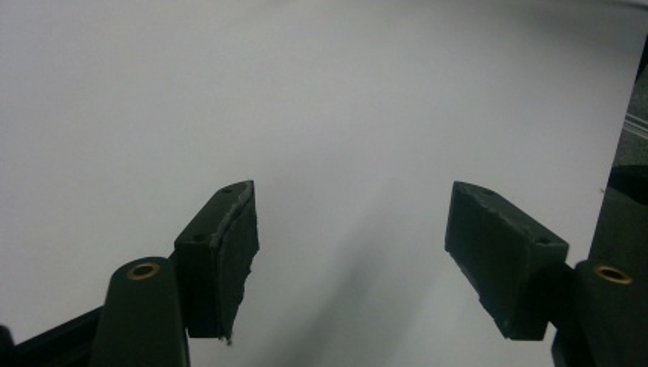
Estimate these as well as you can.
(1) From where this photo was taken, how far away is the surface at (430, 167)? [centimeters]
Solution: 20.6 centimeters
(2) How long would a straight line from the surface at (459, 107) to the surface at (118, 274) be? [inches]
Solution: 9.0 inches
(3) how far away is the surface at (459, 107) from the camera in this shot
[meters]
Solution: 0.235 meters
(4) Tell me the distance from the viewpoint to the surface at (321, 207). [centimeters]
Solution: 18.7 centimeters
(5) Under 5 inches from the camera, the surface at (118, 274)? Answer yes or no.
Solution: Yes
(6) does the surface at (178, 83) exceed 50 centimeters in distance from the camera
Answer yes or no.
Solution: No
